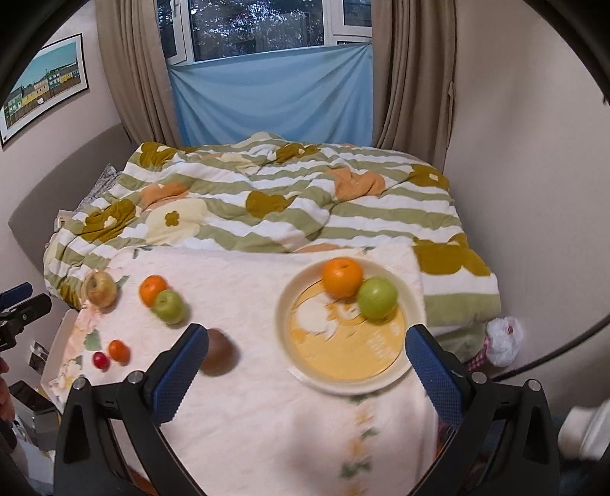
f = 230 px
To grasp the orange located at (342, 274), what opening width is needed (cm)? 5.5
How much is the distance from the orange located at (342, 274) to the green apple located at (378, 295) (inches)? 2.2
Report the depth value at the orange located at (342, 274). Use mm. 306
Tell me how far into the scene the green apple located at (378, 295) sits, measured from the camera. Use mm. 282
